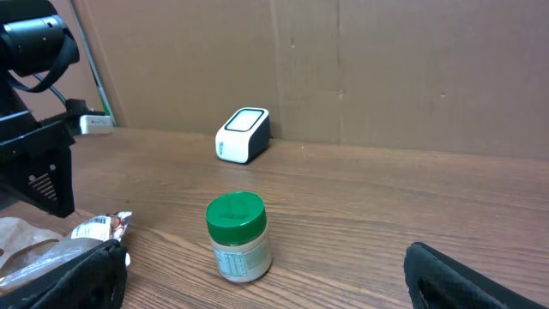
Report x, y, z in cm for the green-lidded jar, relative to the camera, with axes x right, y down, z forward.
(-4.0, 6.5, 30.1)
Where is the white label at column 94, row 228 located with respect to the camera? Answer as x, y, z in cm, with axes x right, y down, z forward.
(-22.2, 9.4, 34.5)
